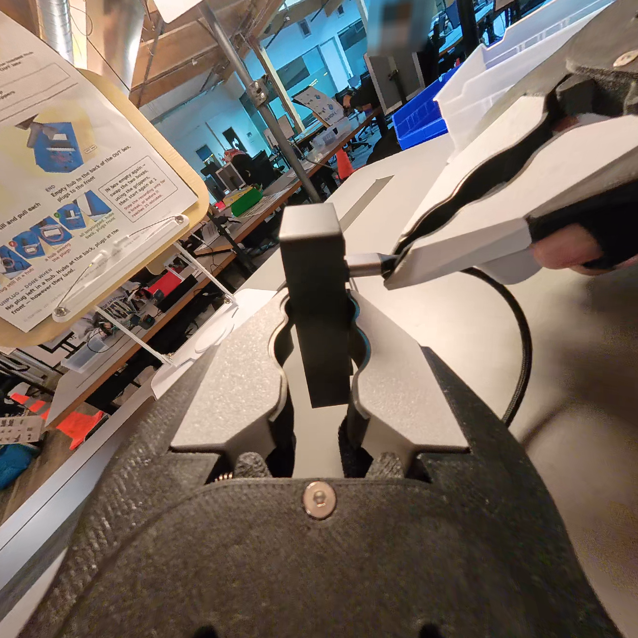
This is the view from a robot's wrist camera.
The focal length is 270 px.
In this image, the depth of the instruction sheet located at (79,165) is roughly 34.6cm.
From the viewpoint, the spot at pixel (420,248) is farther than the black hub located at (312,276) by approximately 2.0cm.
In this image, the depth of the spot at pixel (402,413) is roughly 7.1cm.
